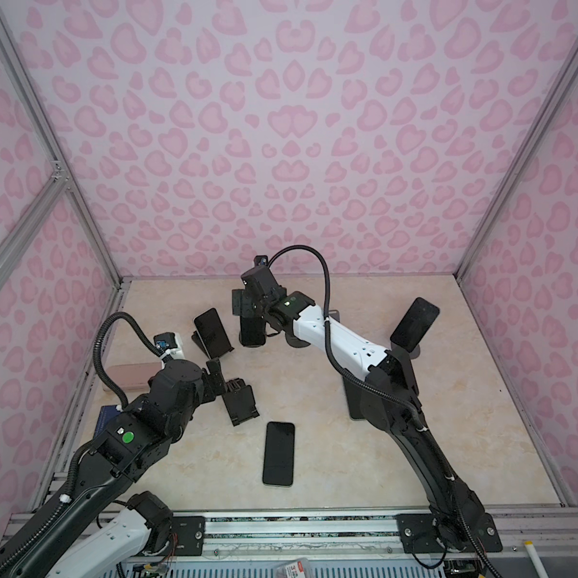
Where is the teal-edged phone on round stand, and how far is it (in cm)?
(278, 453), 84.9 cm
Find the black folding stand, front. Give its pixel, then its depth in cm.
(239, 411), 89.5 cm
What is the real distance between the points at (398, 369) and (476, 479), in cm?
41.4
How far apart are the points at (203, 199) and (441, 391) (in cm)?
84.6
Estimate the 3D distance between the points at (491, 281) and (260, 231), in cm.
73.4
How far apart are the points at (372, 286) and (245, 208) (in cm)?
49.6
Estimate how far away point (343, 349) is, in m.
0.633
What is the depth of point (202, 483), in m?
0.820
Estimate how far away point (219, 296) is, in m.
1.195
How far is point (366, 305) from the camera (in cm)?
116.3
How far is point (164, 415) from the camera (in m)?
0.516
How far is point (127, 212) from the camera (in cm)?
106.5
